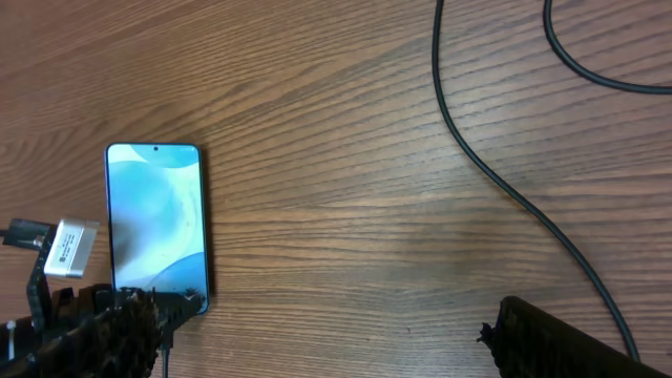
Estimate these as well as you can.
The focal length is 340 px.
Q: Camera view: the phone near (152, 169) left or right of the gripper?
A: left
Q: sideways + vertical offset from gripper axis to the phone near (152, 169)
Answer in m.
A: left by 0.170 m / down by 0.045 m
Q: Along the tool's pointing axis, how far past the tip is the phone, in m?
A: 0.222 m
